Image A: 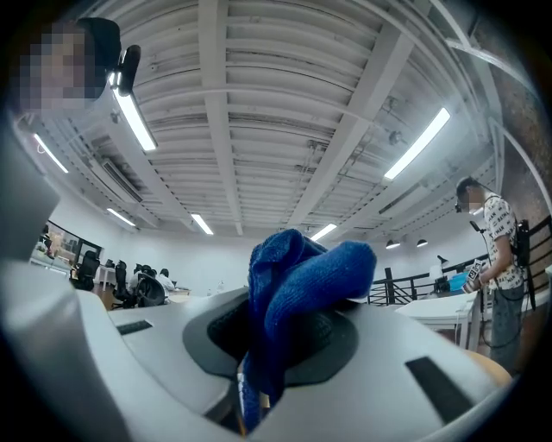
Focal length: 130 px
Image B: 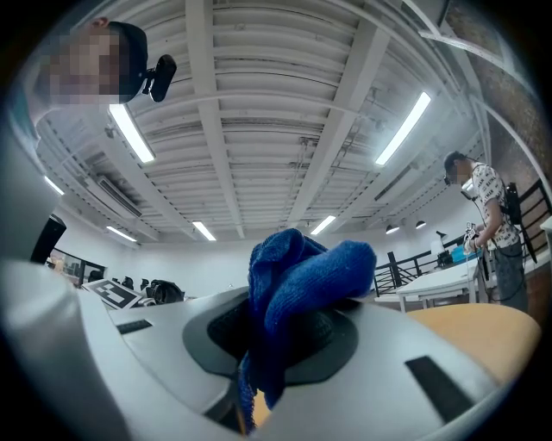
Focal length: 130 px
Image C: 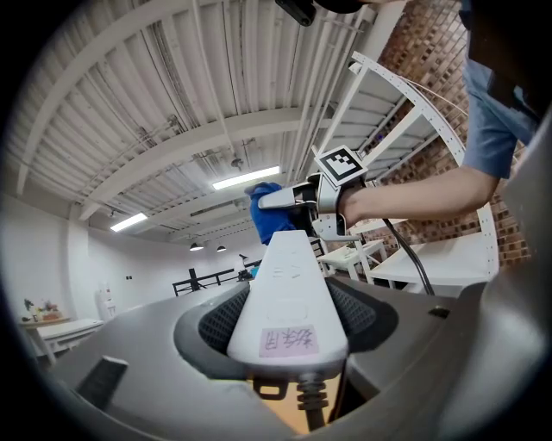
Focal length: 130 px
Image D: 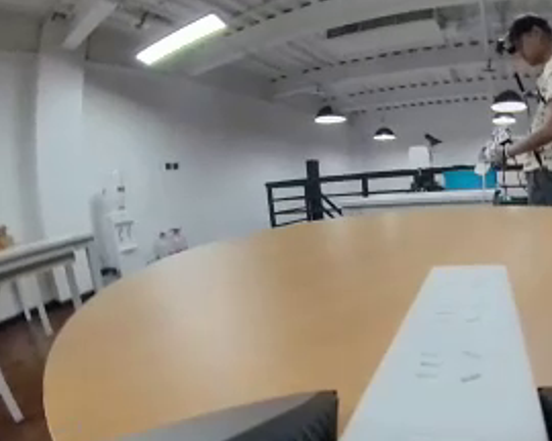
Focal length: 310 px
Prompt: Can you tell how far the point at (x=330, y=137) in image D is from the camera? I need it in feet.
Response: 17 feet.

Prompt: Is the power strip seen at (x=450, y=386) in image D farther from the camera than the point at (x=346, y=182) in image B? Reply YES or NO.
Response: NO.

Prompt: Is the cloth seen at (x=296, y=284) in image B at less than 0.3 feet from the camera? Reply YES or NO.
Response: YES.

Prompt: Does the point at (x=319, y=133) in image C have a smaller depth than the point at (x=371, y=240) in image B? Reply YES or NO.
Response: YES.

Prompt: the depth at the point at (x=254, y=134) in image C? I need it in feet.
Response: 5 feet.

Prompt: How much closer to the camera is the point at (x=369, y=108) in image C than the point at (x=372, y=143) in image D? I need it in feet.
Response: 13 feet.

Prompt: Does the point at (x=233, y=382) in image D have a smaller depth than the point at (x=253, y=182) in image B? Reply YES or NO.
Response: YES.

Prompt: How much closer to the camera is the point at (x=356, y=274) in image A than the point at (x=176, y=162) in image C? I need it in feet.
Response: 6 feet.

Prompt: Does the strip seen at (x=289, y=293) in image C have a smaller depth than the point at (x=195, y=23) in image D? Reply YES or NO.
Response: YES.

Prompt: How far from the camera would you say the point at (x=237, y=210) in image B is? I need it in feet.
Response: 9 feet.

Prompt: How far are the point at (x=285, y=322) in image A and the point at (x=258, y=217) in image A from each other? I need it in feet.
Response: 12 feet.

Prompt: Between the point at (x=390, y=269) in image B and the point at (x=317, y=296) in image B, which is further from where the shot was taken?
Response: The point at (x=390, y=269) in image B.

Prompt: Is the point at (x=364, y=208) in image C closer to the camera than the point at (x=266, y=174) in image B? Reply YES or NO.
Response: YES.

